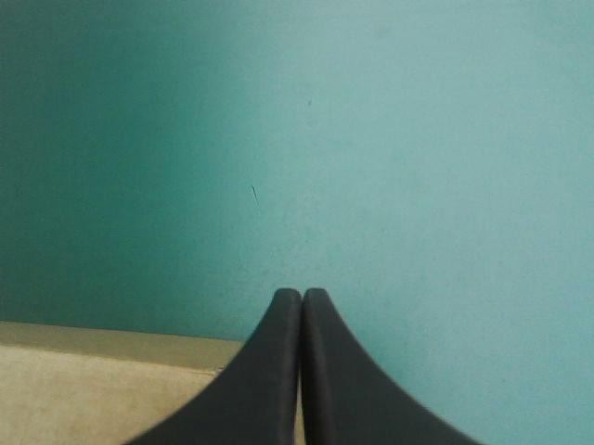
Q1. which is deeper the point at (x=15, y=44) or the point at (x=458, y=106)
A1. the point at (x=15, y=44)

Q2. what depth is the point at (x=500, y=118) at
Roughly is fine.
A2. 36 cm

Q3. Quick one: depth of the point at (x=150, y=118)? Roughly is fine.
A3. 40 cm

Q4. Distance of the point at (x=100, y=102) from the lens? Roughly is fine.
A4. 41 cm

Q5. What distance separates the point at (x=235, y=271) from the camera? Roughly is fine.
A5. 35 cm

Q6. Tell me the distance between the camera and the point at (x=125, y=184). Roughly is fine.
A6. 38 cm

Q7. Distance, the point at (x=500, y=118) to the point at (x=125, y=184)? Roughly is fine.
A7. 31 cm

